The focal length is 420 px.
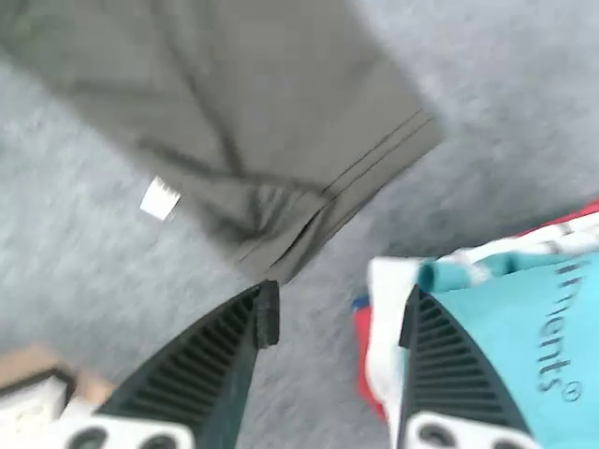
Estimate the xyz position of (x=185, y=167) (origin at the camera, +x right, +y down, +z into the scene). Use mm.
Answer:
(-65, -30, 223)

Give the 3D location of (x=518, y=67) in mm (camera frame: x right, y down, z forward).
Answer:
(115, -86, 232)

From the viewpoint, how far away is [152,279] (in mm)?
236

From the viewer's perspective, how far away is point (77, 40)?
0.654ft

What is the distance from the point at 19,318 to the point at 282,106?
0.605 ft

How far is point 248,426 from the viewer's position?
0.883 feet

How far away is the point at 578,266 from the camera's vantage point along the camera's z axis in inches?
7.82

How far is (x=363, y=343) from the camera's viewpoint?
0.241m

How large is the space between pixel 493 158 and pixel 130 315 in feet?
0.743

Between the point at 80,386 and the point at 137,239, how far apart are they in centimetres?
9.7

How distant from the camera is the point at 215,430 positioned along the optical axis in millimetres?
82

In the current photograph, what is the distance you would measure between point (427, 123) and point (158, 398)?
199 millimetres

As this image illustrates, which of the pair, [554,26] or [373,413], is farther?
[373,413]

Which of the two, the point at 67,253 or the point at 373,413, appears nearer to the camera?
the point at 67,253

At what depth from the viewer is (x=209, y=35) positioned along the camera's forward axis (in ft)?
0.676

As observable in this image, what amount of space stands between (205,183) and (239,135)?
0.032m

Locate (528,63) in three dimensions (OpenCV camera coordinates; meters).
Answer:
(0.120, -0.089, 0.232)

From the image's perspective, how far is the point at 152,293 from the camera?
0.238 m

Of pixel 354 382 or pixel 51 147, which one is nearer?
pixel 51 147

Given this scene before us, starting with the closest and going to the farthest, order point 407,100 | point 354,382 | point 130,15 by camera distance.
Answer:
point 130,15
point 407,100
point 354,382

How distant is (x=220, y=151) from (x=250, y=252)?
59 mm

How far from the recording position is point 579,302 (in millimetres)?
203

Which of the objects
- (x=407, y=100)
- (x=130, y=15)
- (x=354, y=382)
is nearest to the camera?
(x=130, y=15)
